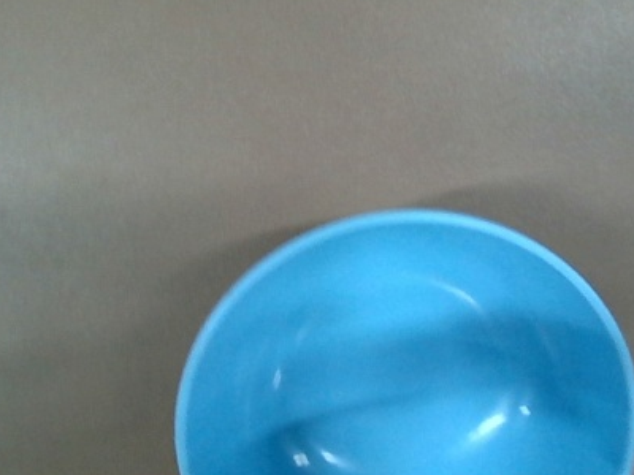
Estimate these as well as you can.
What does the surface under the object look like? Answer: Plain greyish-brown with a slight sheen
Verify: the surface at [506, 193] has smaller depth from the camera than the surface at [368, 236]. Answer in JSON. Answer: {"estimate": false}
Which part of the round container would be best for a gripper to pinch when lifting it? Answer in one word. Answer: Rim
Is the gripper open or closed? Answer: The gripper's fingers aren't visible in this photo, so it's not possible to tell.
